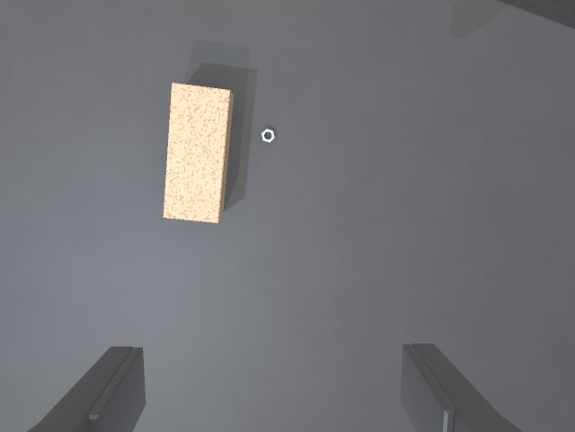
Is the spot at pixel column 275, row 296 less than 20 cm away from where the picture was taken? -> nope
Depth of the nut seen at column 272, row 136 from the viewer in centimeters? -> approx. 34.6 cm
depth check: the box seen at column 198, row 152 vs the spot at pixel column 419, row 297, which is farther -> the spot at pixel column 419, row 297
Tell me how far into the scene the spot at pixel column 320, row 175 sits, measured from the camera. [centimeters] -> approx. 36.0 cm
